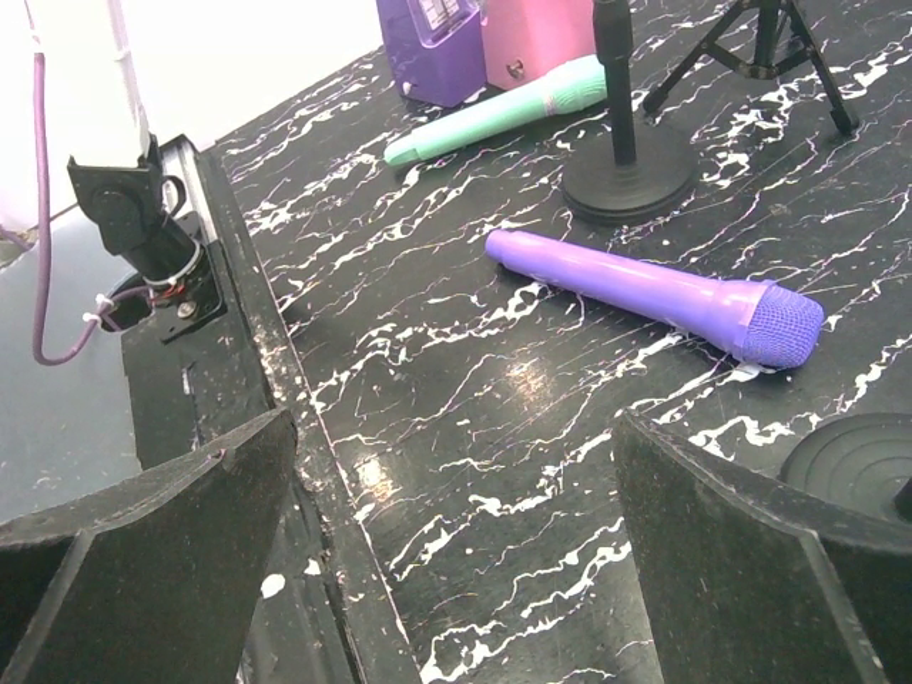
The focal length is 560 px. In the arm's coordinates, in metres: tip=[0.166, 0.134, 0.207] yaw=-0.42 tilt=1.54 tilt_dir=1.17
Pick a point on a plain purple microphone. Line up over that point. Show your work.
Plain purple microphone: at (654, 294)
Where the gripper would land: (564, 604)
Offset right in the picture ≈ 0.081 m
Offset up in the picture ≈ 0.169 m
Picture right, in the arm's axes = (cos(yaw), sin(yaw)) = (cos(-0.42), sin(-0.42)) = (0.913, -0.408)
Picture up, in the arm's axes = (-sin(yaw), cos(yaw)) = (0.408, 0.913)
Move = offset right * picture right + offset up * picture up = 0.081 * (0.913, -0.408) + 0.169 * (0.408, 0.913) = (0.143, 0.121) m
Goal = tip + move = (0.166, 0.134) + (0.143, 0.121) = (0.309, 0.255) m
Length of the move = sqrt(0.143^2 + 0.121^2) = 0.187 m
Lined up to begin with (within 0.02 m)? 0.187 >= 0.02, so no
